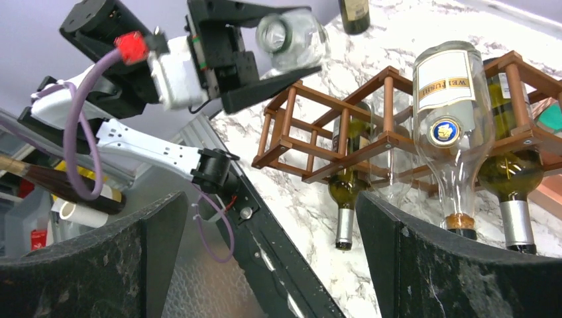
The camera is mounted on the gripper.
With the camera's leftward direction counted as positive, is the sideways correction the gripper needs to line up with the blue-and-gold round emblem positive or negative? negative
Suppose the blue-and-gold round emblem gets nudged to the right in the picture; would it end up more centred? no
